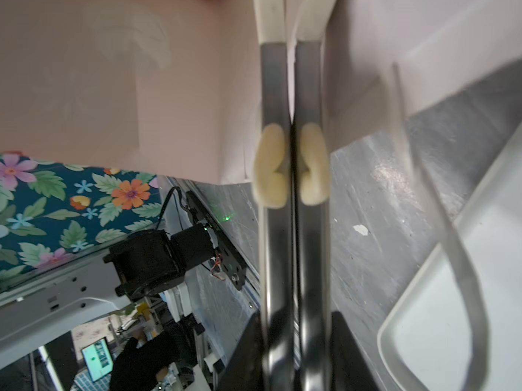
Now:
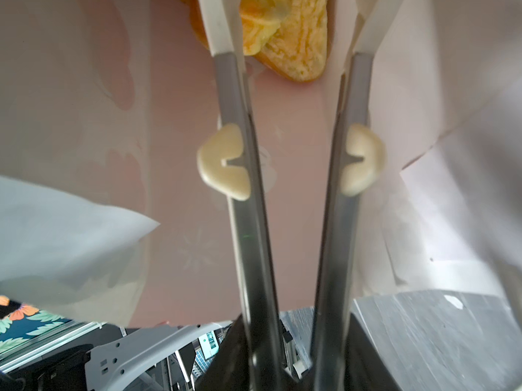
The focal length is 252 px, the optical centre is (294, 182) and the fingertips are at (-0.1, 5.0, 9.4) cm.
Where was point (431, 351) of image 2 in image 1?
[340, 288]
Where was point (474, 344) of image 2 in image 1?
[375, 267]
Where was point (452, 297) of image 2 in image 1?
[359, 226]
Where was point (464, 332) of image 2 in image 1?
[367, 258]
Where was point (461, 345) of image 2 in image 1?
[364, 272]
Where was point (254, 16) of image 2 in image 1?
out of view
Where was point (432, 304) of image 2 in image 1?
[342, 239]
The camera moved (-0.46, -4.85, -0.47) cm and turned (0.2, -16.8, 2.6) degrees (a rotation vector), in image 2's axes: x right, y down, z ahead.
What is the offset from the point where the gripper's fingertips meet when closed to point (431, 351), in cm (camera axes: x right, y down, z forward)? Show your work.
Same point in image 1: (340, 288)
Lens distortion: small
Corrected for the turn = (340, 288) rotated by (-0.2, 16.8, -2.6) degrees = (429, 296)
Shift in y = 296 - 351 = -55 px
Pixels from centre = 296 - 182 = 114 px
Depth = (focal length * move down - pixels from centre * move ahead) / shift = (252 * (-4.85) - 114 * (-0.47)) / (-55) = (-1222.2 - (-53.58)) / (-55) = -1168.62 / (-55) = 21.2 cm
Right of the camera ≈ 11.5 cm
Down from the camera ≈ 13.4 cm
From the fingertips = (right, down, depth) - fingertips = (11.5, 13.4, 21.2) - (-0.1, 5.0, 9.4) = (11.6, 8.4, 11.8) cm
Between the fingers? no
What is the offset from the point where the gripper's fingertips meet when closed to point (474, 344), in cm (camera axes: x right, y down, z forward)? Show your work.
Same point in image 1: (375, 267)
Lens distortion: small
Corrected for the turn = (375, 267) rotated by (-0.2, 16.8, -2.6) degrees = (473, 275)
Shift in y = 275 - 344 = -69 px
Pixels from centre = 275 - 182 = 93 px
Depth = (focal length * move down - pixels from centre * move ahead) / shift = (252 * (-4.85) - 93 * (-0.47)) / (-69) = (-1222.2 - (-43.71)) / (-69) = -1178.49 / (-69) = 17.1 cm
Right of the camera ≈ 12.2 cm
Down from the camera ≈ 10.4 cm
From the fingertips = (right, down, depth) - fingertips = (12.2, 10.4, 17.1) - (-0.1, 5.0, 9.4) = (12.3, 5.4, 7.7) cm
Between the fingers? no
